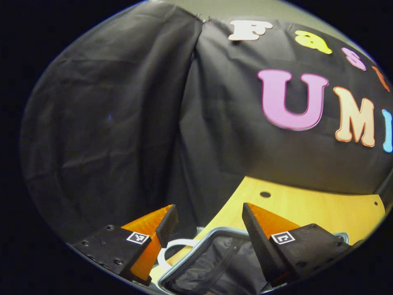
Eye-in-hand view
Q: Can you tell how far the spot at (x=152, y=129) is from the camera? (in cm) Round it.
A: It's about 55 cm away.
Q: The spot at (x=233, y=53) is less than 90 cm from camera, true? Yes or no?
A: Yes
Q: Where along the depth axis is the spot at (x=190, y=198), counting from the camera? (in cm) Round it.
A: Estimated at 79 cm.
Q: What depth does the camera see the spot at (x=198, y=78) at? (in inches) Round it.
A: I'd estimate 23 in.
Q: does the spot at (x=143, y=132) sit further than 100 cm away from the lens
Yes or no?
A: No
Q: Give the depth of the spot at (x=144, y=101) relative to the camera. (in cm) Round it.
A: I'd say 47 cm.
